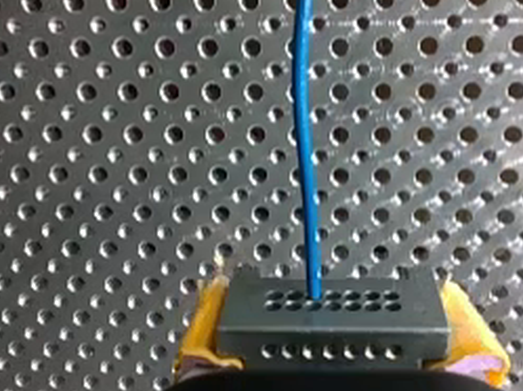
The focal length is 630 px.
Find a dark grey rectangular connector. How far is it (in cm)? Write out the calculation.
Pixel: (374, 324)
Edge pixels: (221, 317), (446, 320)
Size in the image = √((446 - 221)² + (320 - 317)²) = 225 px
Actual size ≈ 3.9 cm
Depth = focal length · actual size / size in the image = 630 · 3.9 / 225 = 10.9 cm
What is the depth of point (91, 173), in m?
0.316
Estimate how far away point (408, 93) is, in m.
0.292
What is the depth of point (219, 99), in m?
0.298
